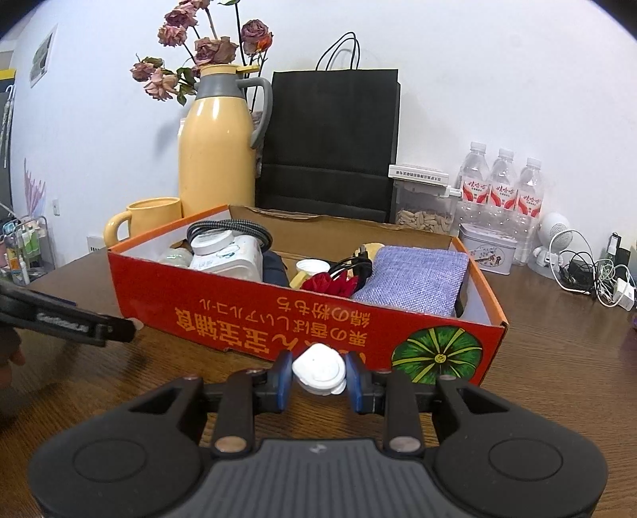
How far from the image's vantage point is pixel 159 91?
425 millimetres

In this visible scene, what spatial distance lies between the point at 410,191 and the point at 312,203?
185 millimetres

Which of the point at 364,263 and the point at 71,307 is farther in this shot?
the point at 364,263

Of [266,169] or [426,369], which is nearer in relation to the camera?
[426,369]

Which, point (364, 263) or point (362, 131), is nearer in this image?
point (364, 263)

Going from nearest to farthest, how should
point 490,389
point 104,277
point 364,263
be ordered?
1. point 490,389
2. point 364,263
3. point 104,277

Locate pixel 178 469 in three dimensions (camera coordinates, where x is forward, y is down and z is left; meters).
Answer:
(0.044, 0.035, 0.027)

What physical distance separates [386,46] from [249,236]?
54.9 cm

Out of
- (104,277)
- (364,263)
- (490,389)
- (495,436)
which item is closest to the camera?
(495,436)

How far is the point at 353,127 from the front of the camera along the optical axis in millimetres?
469

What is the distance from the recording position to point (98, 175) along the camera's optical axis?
34.21 inches

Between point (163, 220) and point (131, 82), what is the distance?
0.764 m

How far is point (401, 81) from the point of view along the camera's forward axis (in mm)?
493

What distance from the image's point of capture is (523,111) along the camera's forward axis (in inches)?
16.75

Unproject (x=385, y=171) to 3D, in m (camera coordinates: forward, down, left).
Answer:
(0.476, -0.199, -0.115)

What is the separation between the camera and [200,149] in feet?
1.348

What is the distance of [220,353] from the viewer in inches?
8.87

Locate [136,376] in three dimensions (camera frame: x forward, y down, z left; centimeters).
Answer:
(18.7, 6.8, 13.8)

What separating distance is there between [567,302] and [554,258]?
152 mm

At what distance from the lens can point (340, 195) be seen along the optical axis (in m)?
0.523

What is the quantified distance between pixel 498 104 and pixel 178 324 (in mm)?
673

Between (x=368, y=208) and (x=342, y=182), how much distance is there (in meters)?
0.067

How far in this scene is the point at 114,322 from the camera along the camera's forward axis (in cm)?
17.7
